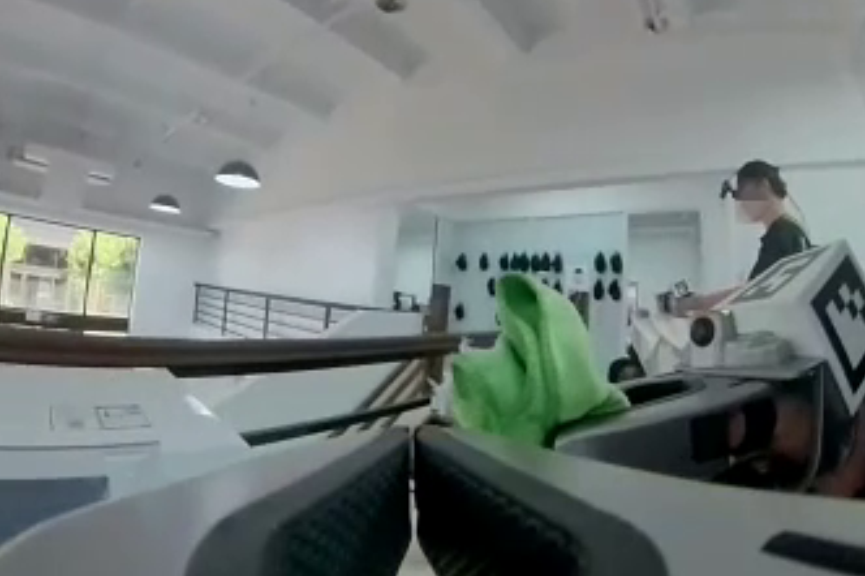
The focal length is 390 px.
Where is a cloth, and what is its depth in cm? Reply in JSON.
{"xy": [519, 389], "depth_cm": 15.6}
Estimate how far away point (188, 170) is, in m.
5.93
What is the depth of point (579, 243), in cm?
453.5
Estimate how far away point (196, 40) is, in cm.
362.7
